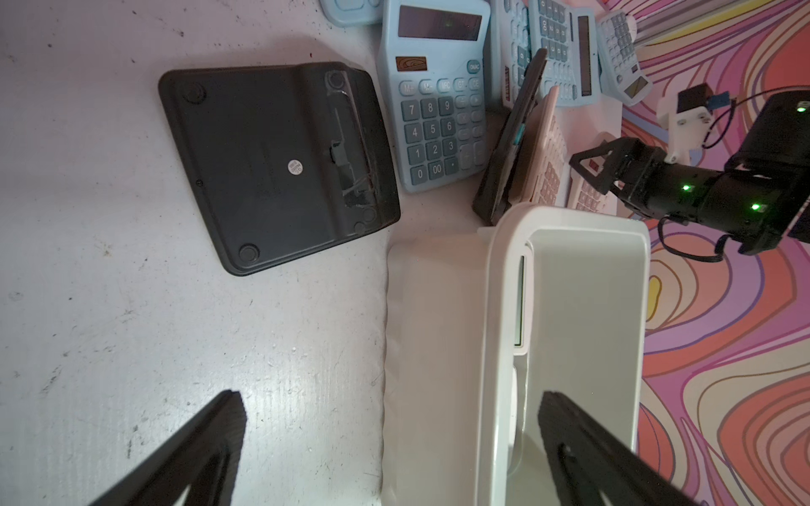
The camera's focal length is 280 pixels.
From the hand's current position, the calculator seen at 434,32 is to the right.
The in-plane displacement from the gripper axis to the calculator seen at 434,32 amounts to 0.024 m right and 0.133 m up.
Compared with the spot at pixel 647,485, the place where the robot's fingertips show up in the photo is higher.
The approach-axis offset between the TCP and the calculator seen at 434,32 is 0.229 m.
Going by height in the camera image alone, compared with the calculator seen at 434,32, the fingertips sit lower.
